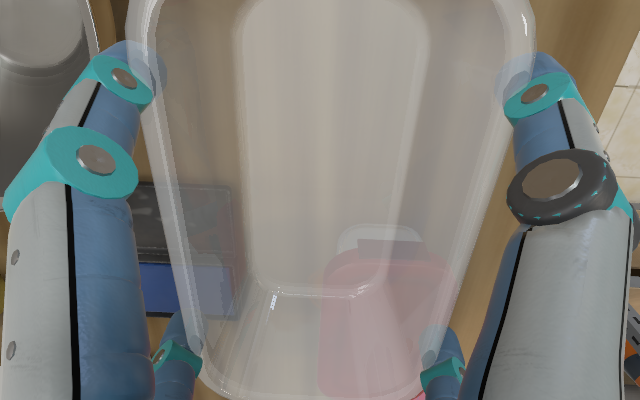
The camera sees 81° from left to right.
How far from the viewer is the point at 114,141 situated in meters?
0.07

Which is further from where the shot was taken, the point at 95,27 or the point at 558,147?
the point at 95,27

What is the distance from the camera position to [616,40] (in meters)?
0.24

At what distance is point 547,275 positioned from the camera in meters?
0.05

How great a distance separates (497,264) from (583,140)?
308 millimetres

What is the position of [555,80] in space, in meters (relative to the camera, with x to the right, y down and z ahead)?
(0.049, -0.025, 0.078)

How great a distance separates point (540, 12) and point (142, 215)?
32.5 centimetres

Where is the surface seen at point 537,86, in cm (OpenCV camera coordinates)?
(4.6, -2.4, 8.0)

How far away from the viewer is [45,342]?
0.138 feet

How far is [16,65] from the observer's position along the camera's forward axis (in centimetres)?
25.2

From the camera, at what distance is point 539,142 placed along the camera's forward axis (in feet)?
0.22

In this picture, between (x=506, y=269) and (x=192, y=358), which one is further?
(x=192, y=358)

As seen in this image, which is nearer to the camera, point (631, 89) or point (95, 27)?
point (95, 27)

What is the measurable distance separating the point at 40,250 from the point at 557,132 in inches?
3.26

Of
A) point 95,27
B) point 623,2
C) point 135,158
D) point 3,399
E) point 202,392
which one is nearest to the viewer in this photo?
point 3,399

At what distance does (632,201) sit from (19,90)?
67.52 inches

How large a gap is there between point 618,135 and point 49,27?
59.13 inches

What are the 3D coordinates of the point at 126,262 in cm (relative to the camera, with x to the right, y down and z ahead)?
(-2.8, 0.9, 5.4)

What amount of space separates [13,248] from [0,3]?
0.27 meters

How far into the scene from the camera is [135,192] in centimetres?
30.4

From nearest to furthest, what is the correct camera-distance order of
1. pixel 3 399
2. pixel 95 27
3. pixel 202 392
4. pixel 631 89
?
pixel 3 399 → pixel 95 27 → pixel 202 392 → pixel 631 89

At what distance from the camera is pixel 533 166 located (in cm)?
6.5

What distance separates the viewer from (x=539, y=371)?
0.140 ft
